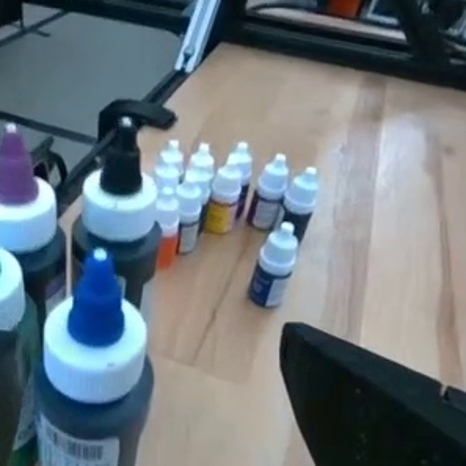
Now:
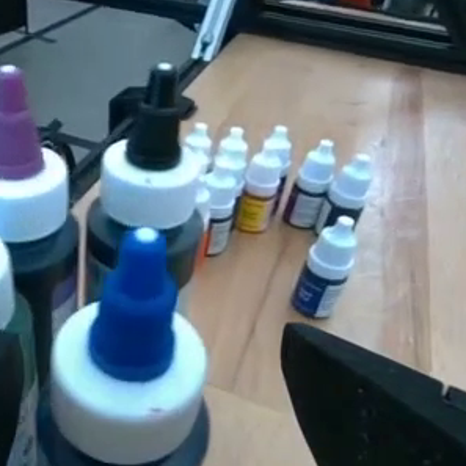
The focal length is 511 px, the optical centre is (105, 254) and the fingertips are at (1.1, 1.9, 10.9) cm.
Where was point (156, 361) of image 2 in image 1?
[112, 334]
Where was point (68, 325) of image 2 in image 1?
[55, 311]
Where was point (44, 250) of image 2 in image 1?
[40, 256]
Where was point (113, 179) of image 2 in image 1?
[91, 203]
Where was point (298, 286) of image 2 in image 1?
[253, 279]
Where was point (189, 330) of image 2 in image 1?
[135, 313]
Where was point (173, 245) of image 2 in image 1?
[136, 252]
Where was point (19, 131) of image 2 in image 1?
[19, 170]
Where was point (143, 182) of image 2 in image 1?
[112, 207]
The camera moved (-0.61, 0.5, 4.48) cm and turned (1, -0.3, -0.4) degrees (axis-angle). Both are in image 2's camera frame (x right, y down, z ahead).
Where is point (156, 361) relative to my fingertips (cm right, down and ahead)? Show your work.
Match in image 1: (112, 334)
Lens distortion: small
Without the rotation = (112, 334) rotated by (-1, 0.3, 0.4) degrees = (114, 343)
Disparity in x = 114 − 156 = -42 px
Pixels from centre = 114 − 105 = 9 px
Depth = (focal length × move right − pixels from centre × move ahead) / disparity = (511 × (-0.61) − 9 × 4.48) / (-42) = (-311.71 − 40.32) / (-42) = -352.03 / (-42) = 8.4 cm
Right of the camera = (x − centre x) × depth / focal length = (156 − 105) × 8.4 / 511 = 0.8 cm
Down from the camera = (y − centre y) × depth / focal length = (361 − 254) × 8.4 / 511 = 1.8 cm
Offset = (right, down, depth) − fingertips = (0.8, 1.8, 8.4) − (1.1, 1.9, 10.9) = (-0.3, -0.1, -2.5) cm
If I closed now, would that point be between the fingertips? yes
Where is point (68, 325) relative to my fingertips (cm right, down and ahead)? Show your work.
Match in image 1: (55, 311)
Lens distortion: small
Without the rotation = (55, 311) rotated by (-1, 0.3, 0.4) degrees = (57, 320)
Disparity in x = 57 − 68 = -11 px
Pixels from centre = 57 − 105 = -48 px
Depth = (focal length × move right − pixels from centre × move ahead) / disparity = (511 × (-0.61) − (-48) × 4.48) / (-11) = (-311.71 − (-215.04)) / (-11) = -96.67 / (-11) = 8.8 cm
Right of the camera = (x − centre x) × depth / focal length = (68 − 105) × 8.8 / 511 = -0.6 cm
Down from the camera = (y − centre y) × depth / focal length = (325 − 254) × 8.8 / 511 = 1.2 cm
Offset = (right, down, depth) − fingertips = (-0.6, 1.2, 8.8) − (1.1, 1.9, 10.9) = (-1.7, -0.7, -2.1) cm
If I closed now, would that point be between the fingertips? maybe
